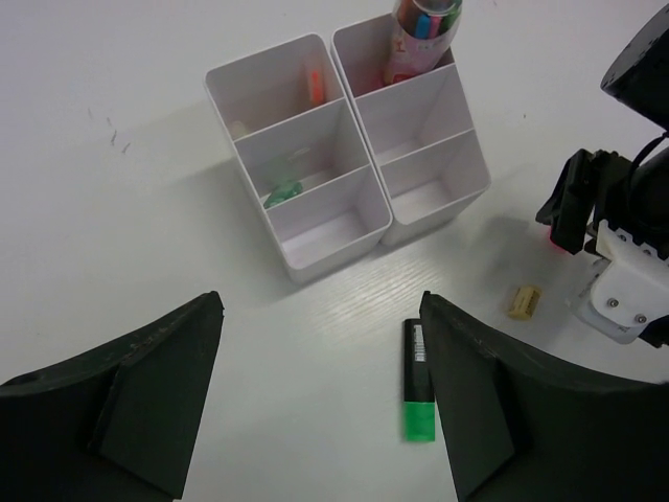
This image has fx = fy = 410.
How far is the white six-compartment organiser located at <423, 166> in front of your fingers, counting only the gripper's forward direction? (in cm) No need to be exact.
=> about 22 cm
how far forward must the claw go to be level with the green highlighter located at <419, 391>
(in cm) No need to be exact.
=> about 5 cm
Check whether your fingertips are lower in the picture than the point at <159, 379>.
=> no
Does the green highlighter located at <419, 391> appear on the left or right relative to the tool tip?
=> right
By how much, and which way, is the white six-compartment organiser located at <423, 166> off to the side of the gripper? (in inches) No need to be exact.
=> 3 in to the right
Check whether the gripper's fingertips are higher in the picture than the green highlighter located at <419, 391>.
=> yes
